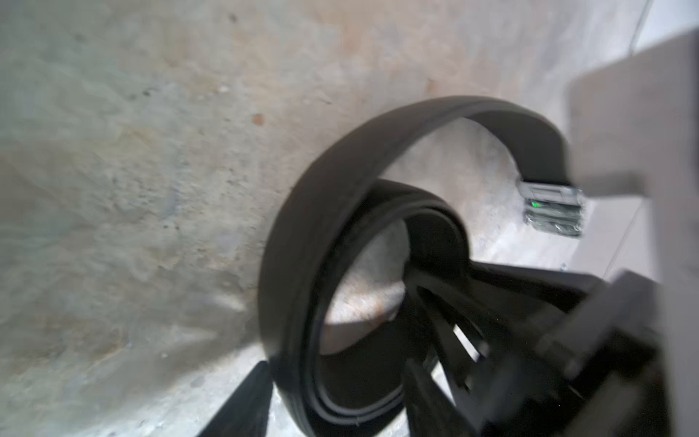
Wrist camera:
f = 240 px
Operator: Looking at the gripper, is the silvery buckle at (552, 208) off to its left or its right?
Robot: Right.
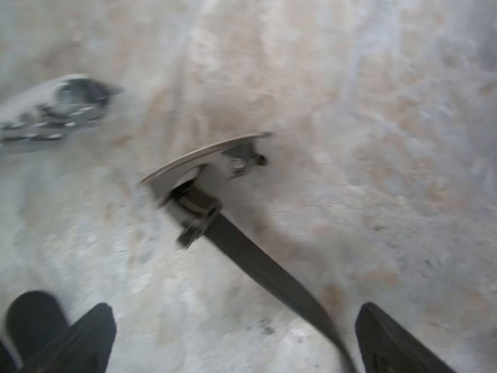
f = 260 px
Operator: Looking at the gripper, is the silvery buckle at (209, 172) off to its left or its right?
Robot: Left.
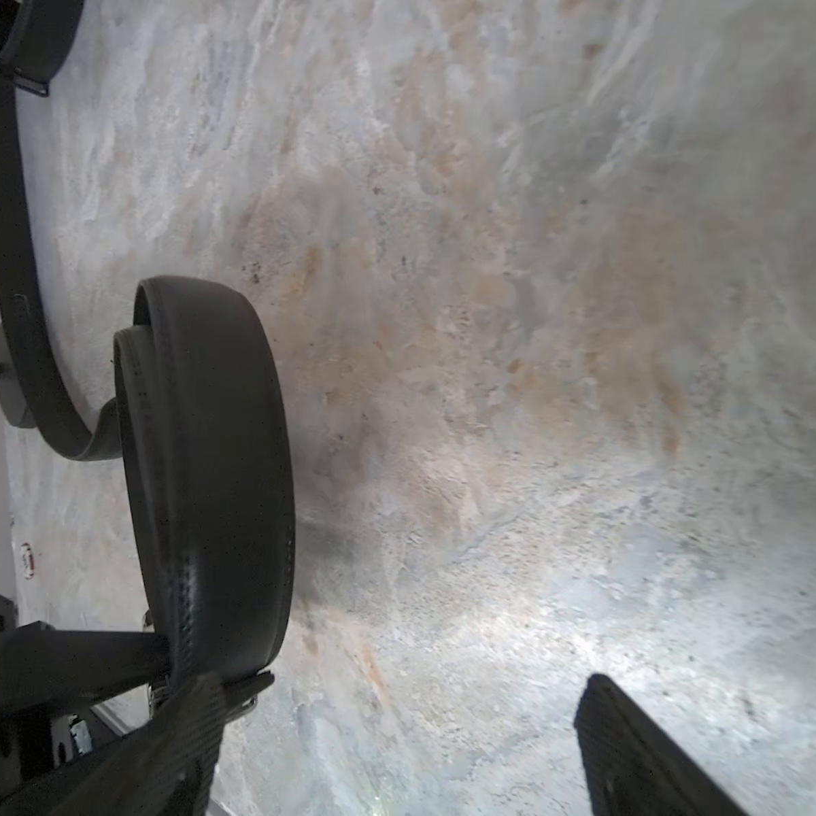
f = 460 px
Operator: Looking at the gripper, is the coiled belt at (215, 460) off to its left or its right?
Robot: Left.
